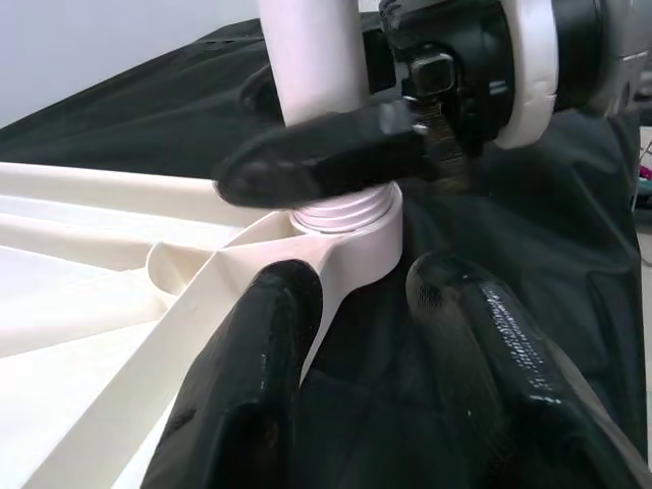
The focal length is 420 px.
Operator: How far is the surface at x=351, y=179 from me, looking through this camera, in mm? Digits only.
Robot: 121
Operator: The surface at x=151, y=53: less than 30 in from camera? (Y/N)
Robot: Y
